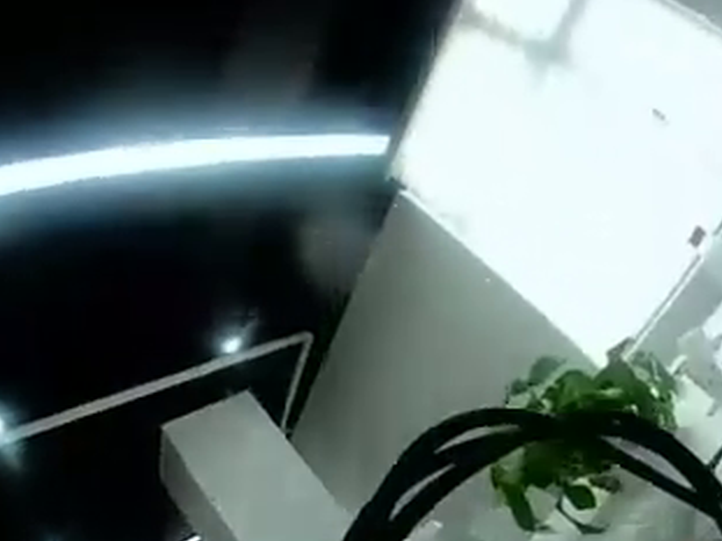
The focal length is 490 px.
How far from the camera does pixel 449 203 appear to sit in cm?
301.7

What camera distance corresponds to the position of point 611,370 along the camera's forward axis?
893mm

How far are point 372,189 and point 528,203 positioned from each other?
3.691 ft

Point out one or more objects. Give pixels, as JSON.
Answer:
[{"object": "looped black cable", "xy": [648, 435]}]

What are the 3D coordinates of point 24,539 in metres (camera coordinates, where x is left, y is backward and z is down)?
(2.750, -2.829, 2.119)

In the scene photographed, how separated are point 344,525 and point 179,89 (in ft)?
8.959

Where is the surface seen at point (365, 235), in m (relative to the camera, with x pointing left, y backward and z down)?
(-0.035, -3.595, -0.256)

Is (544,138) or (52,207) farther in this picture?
(544,138)

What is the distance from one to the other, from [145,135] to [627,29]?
2.387 metres

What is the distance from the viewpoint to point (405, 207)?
326.6cm

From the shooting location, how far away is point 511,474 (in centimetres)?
86.5

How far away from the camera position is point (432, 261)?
3175mm

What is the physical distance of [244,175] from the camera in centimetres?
261.6

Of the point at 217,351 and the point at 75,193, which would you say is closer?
the point at 75,193

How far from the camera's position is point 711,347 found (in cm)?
108.9

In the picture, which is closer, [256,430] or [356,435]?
[256,430]

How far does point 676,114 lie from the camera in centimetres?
192.0

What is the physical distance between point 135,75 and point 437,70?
1793mm
